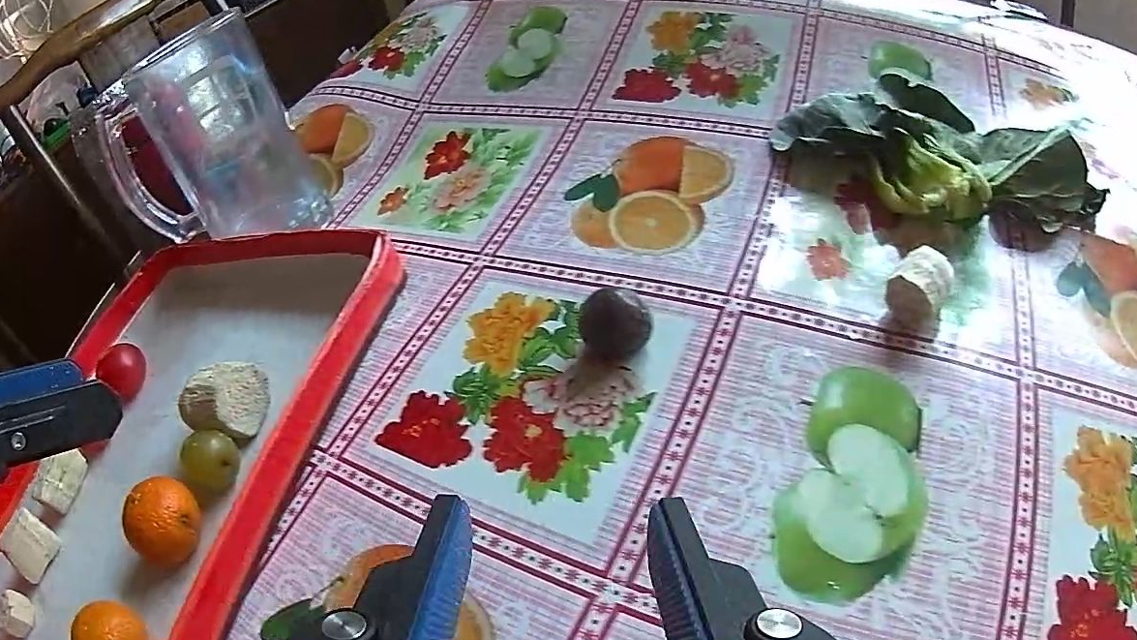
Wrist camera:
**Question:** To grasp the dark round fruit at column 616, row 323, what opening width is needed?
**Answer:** 2.6 cm.

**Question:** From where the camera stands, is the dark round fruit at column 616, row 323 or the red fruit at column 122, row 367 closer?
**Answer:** The dark round fruit.

